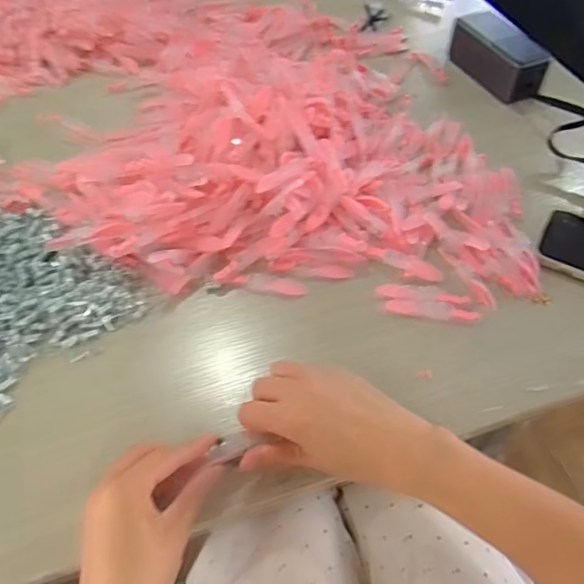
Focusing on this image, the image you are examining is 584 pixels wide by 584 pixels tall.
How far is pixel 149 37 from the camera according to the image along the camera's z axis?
2.261 feet

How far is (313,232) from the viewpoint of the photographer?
497 millimetres

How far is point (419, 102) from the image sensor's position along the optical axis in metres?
0.633

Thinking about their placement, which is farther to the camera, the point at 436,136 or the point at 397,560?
the point at 436,136

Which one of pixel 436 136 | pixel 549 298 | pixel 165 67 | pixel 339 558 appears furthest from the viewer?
pixel 165 67

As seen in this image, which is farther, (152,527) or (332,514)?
(332,514)

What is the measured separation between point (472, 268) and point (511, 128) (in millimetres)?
236

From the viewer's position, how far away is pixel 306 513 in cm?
38.9

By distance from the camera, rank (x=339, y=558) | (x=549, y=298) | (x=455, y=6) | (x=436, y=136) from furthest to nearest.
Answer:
(x=455, y=6)
(x=436, y=136)
(x=549, y=298)
(x=339, y=558)

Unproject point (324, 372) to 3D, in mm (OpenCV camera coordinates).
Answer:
(23, 56, 369)

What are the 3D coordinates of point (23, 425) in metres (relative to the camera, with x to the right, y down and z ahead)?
(-0.204, 0.101, 0.400)

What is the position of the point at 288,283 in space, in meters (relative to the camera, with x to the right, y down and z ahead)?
(-0.003, -0.007, 0.476)

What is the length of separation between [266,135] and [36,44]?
37.3 cm

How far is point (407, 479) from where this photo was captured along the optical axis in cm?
32.8

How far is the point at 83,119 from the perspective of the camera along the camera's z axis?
0.642 metres

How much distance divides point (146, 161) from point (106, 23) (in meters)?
0.296

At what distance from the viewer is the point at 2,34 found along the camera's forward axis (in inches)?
27.26

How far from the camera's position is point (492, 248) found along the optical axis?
476mm

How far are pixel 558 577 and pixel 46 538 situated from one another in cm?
33.1

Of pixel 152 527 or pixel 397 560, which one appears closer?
pixel 152 527

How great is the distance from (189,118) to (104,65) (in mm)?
215

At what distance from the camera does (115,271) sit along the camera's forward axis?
47.3cm

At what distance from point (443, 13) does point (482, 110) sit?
0.189m
